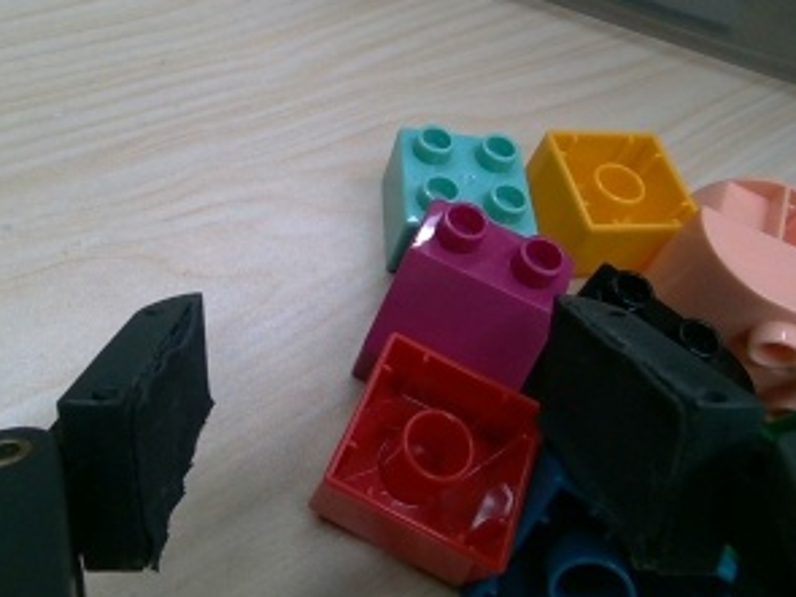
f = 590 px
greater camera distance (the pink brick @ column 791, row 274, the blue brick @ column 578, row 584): the pink brick
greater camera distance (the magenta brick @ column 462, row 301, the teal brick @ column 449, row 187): the teal brick
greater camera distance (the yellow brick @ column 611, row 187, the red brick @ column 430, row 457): the yellow brick
